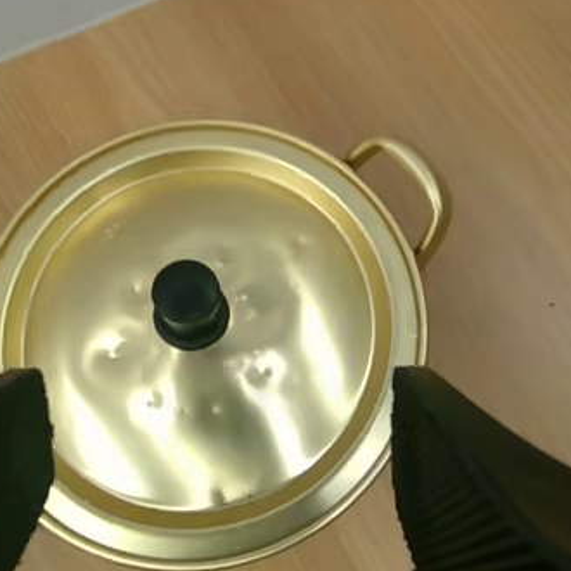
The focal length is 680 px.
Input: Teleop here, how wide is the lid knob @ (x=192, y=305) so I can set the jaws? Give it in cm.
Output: 2.3
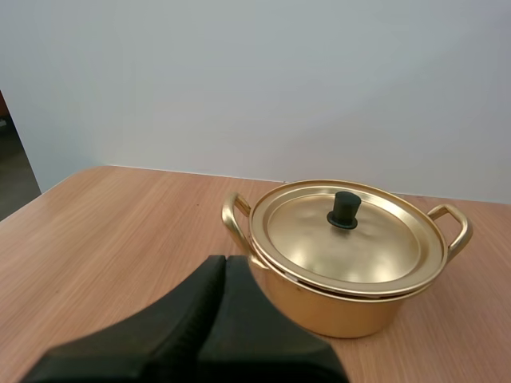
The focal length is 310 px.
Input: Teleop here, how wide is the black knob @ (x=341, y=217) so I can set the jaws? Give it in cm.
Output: 2.0
